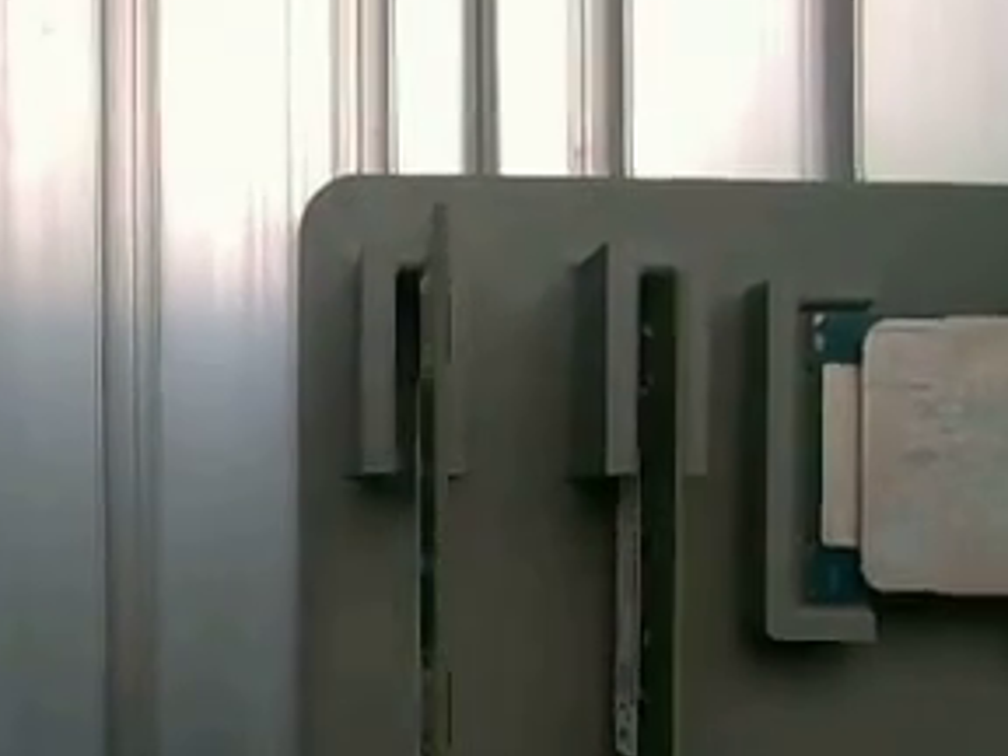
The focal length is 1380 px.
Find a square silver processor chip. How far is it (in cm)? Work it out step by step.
Position in the image: (978, 484)
Edges: (974, 320), (974, 593)
Apparent size = 593 - 320 = 273 px
Actual size ≈ 4.3 cm
Distance = focal length × actual size / apparent size = 1380 × 4.3 / 273 = 21.7 cm
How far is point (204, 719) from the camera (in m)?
0.230
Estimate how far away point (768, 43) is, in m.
0.233
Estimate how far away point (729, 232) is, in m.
0.227
